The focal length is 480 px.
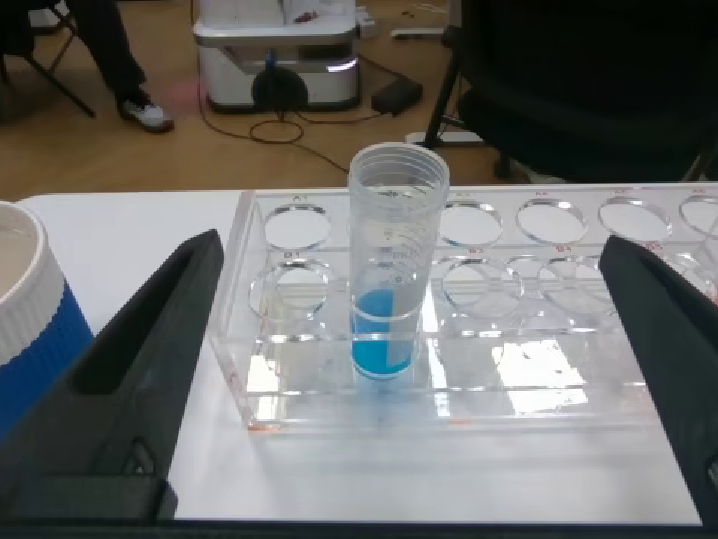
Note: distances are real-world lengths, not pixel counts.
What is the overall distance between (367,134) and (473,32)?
923 mm

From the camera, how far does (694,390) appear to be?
0.089 metres

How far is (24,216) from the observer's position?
18.0 centimetres

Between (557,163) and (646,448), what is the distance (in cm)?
75.2

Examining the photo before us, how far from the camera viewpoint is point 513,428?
0.212m

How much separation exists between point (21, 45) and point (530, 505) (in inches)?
96.05

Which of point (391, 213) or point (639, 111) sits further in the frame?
point (639, 111)

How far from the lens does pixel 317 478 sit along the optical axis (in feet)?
0.656

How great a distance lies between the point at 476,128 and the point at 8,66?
2.260 meters

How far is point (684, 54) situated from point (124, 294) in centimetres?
74.8

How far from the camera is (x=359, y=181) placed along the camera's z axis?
150mm

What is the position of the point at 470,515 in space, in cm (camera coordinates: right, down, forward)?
(4.4, 9.7, 18.8)

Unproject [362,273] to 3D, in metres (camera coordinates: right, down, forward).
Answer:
(0.001, 0.001, 0.164)

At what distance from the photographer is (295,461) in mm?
205

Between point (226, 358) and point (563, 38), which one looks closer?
point (226, 358)

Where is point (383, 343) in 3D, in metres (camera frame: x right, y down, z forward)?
(0.009, 0.028, 0.182)

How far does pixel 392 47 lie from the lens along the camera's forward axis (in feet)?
7.479

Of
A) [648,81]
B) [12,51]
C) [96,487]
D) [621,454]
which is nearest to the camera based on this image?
[96,487]

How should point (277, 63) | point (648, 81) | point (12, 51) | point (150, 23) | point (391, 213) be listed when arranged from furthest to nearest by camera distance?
point (150, 23) > point (12, 51) > point (277, 63) > point (648, 81) > point (391, 213)

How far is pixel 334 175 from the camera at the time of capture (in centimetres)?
156.0

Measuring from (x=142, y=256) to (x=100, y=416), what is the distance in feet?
0.759

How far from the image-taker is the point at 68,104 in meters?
1.931

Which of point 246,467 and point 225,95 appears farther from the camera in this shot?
point 225,95
